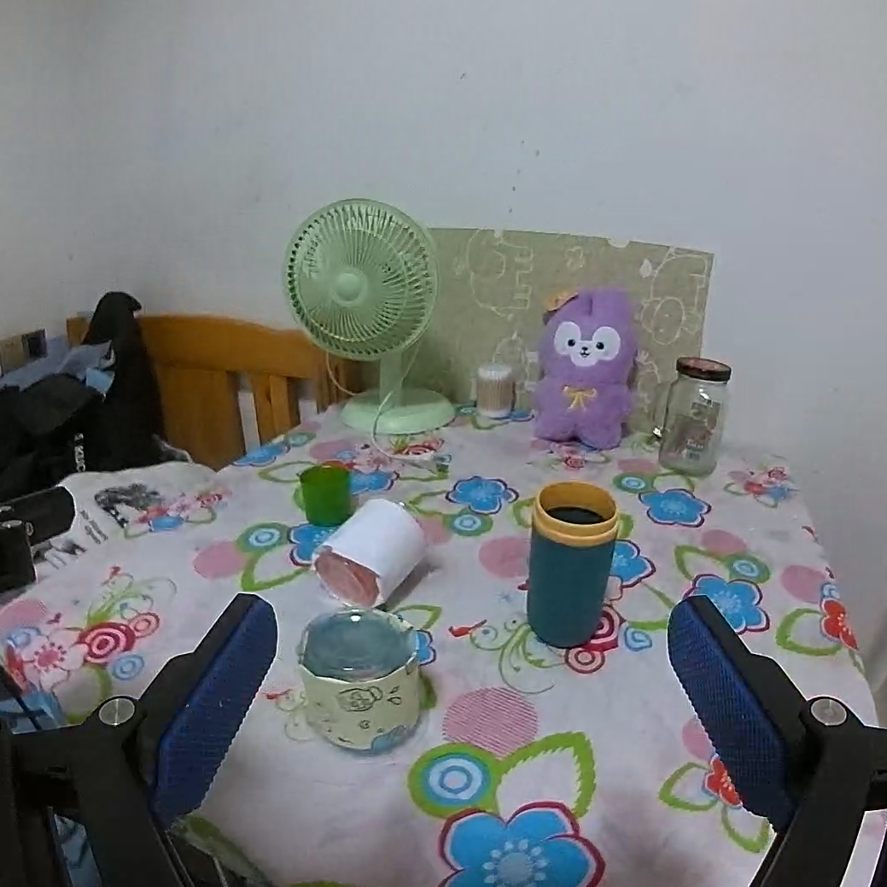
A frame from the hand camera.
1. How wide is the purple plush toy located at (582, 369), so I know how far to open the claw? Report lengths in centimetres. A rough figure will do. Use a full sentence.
The breadth of the purple plush toy located at (582, 369) is about 13 cm.
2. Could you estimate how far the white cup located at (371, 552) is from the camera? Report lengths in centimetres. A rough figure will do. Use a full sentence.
Measured from the camera, the white cup located at (371, 552) is 38 cm away.
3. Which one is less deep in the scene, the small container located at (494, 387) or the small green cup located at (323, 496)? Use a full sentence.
Checking the small container located at (494, 387) against the small green cup located at (323, 496), the one with less depth is the small green cup.
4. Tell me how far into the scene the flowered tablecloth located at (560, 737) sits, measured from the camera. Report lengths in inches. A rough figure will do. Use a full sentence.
The camera sees the flowered tablecloth located at (560, 737) at a depth of 11 in.
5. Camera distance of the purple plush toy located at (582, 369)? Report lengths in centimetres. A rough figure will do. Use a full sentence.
Looking through the camera, the purple plush toy located at (582, 369) is about 68 cm away.
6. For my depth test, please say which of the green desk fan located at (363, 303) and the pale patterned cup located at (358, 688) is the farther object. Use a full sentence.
Between the green desk fan located at (363, 303) and the pale patterned cup located at (358, 688), the one lying at greater depth is the green desk fan.
